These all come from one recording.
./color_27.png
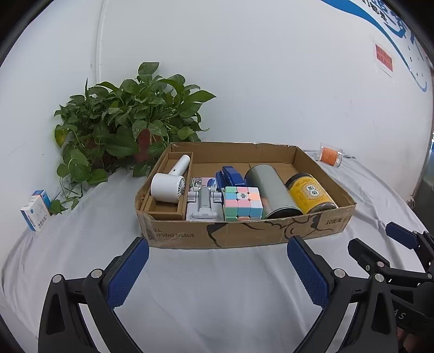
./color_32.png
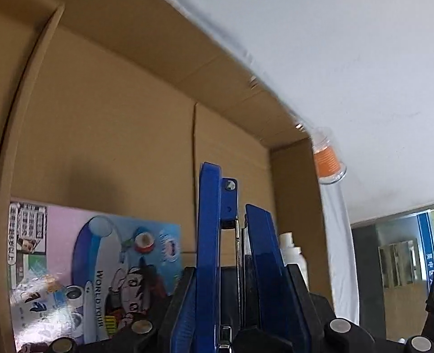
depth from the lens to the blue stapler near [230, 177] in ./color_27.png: 13.6 inches.
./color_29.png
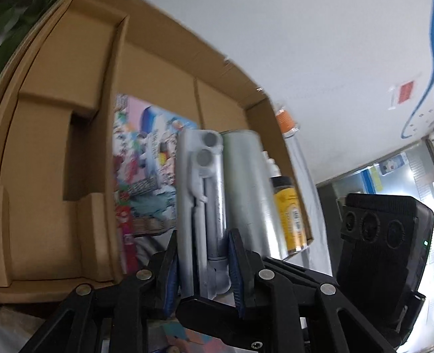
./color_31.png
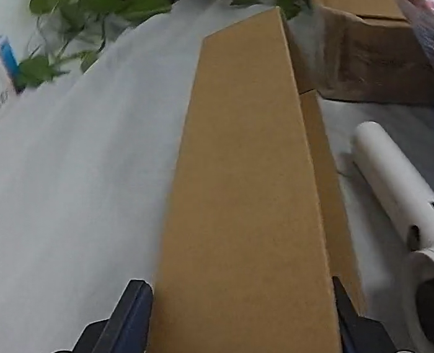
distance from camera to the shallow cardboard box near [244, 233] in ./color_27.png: 9.8 inches.
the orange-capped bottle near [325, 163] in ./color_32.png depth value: 22.9 inches.
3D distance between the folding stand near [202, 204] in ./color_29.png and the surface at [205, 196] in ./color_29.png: 0.2 inches.
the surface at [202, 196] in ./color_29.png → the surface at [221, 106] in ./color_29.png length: 11.8 inches.
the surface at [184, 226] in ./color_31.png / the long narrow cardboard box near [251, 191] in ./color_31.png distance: 1.1 inches.
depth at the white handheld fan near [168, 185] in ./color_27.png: 11.5 inches.
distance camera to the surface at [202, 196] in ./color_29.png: 4.2 inches.
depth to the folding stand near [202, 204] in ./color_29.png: 4.2 inches.
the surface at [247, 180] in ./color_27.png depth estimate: 13.5 inches.
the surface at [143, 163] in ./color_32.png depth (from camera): 9.1 inches.
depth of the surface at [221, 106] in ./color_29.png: 14.6 inches.
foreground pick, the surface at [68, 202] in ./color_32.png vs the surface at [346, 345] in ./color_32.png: The surface at [346, 345] in ./color_32.png.
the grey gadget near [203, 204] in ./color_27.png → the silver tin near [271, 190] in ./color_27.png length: 4.7 inches.
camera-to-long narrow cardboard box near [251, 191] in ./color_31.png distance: 5.2 inches.
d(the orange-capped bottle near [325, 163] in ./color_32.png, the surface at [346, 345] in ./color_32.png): 22.3 inches.
